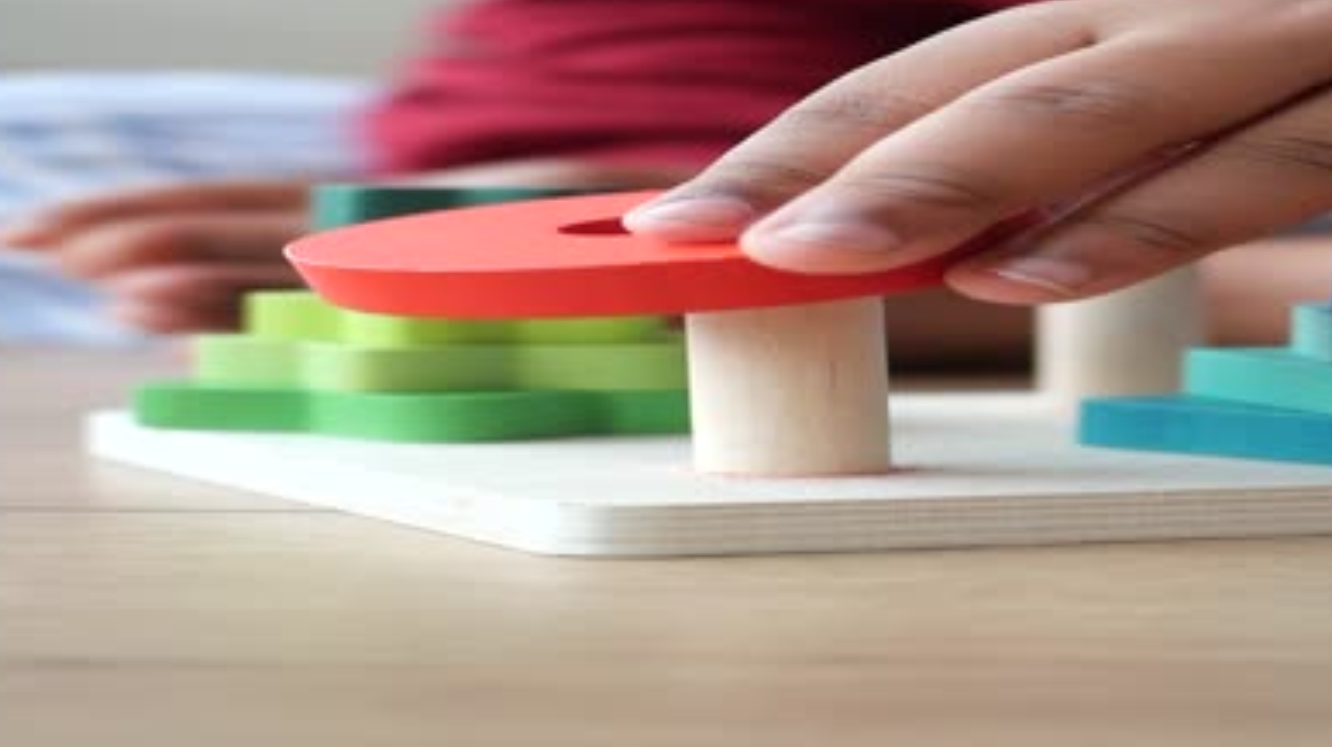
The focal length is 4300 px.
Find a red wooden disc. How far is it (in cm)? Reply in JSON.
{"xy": [555, 263], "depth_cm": 39.4}
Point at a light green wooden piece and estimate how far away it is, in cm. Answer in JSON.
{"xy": [438, 366], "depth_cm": 45.7}
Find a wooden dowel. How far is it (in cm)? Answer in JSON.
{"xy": [789, 390], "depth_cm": 40.8}
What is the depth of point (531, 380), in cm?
46.0
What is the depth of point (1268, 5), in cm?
41.0
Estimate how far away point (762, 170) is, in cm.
40.0
